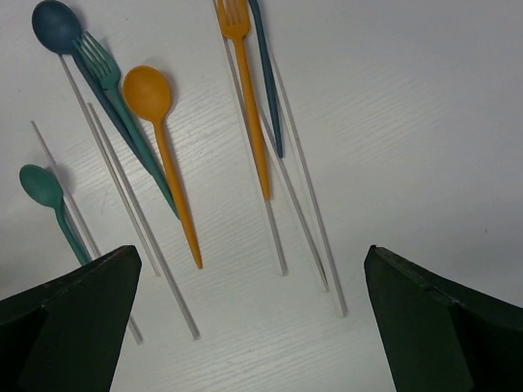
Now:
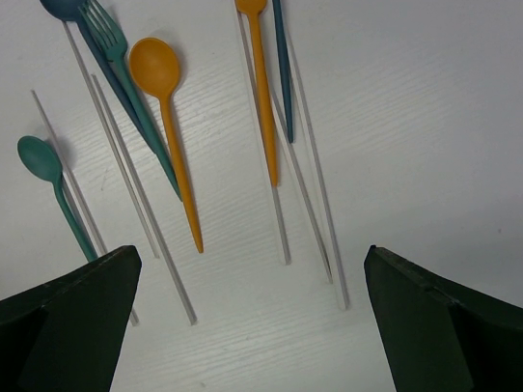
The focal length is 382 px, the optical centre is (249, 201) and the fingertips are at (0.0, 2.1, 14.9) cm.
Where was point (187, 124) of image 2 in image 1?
[181, 145]
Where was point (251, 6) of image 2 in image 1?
[235, 31]
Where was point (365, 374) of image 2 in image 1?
[367, 379]
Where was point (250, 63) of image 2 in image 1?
[237, 84]
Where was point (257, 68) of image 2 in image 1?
[244, 88]
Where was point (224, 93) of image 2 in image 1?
[214, 114]
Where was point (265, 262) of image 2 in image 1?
[263, 274]
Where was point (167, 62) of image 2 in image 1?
[159, 87]
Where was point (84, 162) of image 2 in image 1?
[84, 187]
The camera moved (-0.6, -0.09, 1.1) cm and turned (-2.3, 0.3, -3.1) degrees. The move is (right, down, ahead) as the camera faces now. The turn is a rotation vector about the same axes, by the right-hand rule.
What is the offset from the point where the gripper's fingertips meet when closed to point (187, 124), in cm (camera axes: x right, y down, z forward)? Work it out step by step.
Same point in image 1: (181, 145)
Lens distortion: small
Corrected for the turn = (181, 145) rotated by (2.3, -0.3, 3.1) degrees = (182, 125)
Parallax in x = 182 - 187 = -5 px, too small to triangulate
Depth by eye ≈ 31.2 cm
Right of the camera = (x - centre x) · depth / focal length = (187 - 249) · 31.2 / 382 = -5.1 cm
Down from the camera = (y - centre y) · depth / focal length = (124 - 201) · 31.2 / 382 = -6.3 cm
From the fingertips = (right, down, depth) - fingertips = (-5.1, -6.3, 31.2) - (0.0, 2.1, 14.9) = (-5.1, -8.4, 16.3) cm
Between the fingers? no
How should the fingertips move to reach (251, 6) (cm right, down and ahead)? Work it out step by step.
Same point in image 1: (235, 31)
Lens distortion: small
Corrected for the turn = (235, 31) rotated by (2.3, -0.3, 3.1) degrees = (243, 12)
Parallax in x = 243 - 251 = -8 px, too small to triangulate
Depth by eye ≈ 28.3 cm
Right of the camera ≈ 0.1 cm
Down from the camera ≈ -14.6 cm
From the fingertips = (right, down, depth) - fingertips = (0.1, -14.6, 28.3) - (0.0, 2.1, 14.9) = (0.1, -16.7, 13.4) cm
Between the fingers? no
